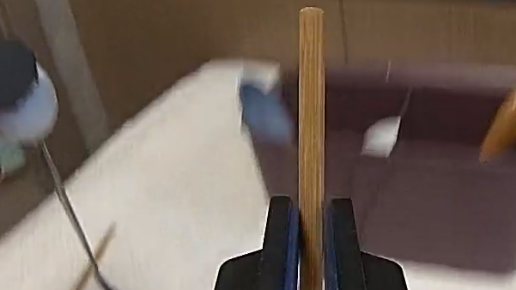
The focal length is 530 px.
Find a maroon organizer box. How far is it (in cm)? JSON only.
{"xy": [426, 204], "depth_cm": 30.2}
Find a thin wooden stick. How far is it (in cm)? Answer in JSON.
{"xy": [312, 154], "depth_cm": 11.3}
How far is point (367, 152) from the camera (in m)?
0.30
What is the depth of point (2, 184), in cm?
136.9
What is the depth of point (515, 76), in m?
0.33
